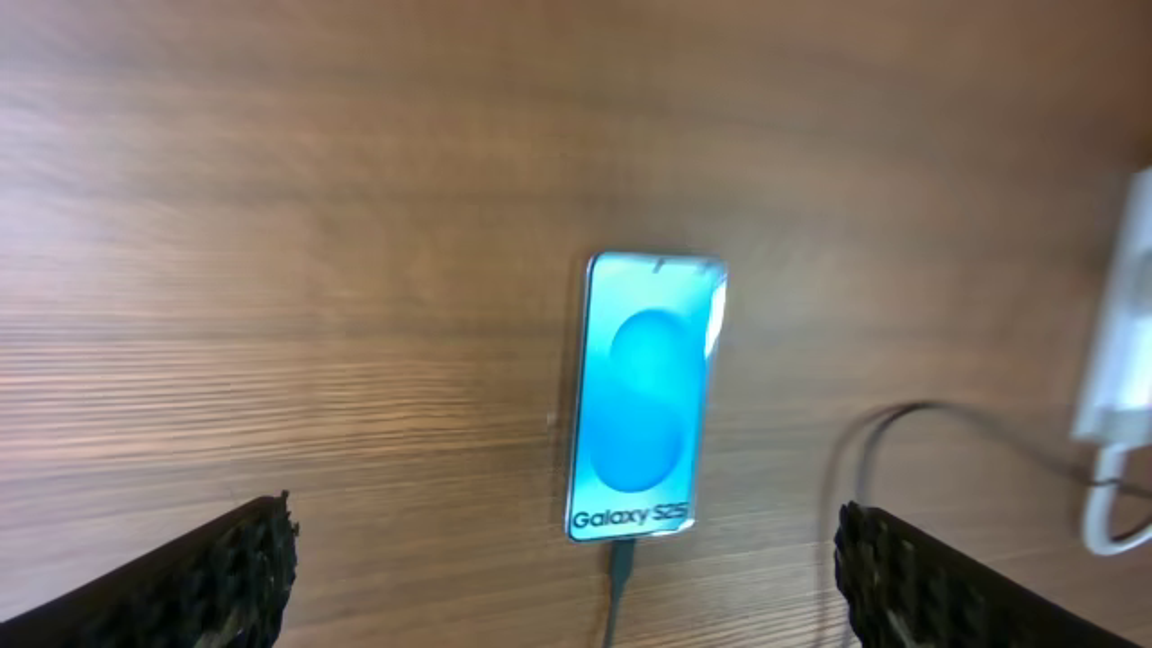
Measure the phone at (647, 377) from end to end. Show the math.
True size ≈ 14.4 cm
Edge pixels: (634, 535), (658, 257)
Size in pixels = √((658 − 634)² + (535 − 257)²) = 279 px
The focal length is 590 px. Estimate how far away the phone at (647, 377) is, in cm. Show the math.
Depth = focal length × true size ÷ size in pixels = 590 × 14.4 ÷ 279 = 30.5 cm
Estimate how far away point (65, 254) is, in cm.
20.5
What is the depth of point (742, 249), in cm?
30.4
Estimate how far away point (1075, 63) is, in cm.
36.6
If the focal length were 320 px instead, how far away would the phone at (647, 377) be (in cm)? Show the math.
Depth = focal length × true size ÷ size in pixels = 320 × 14.4 ÷ 279 = 16.5 cm
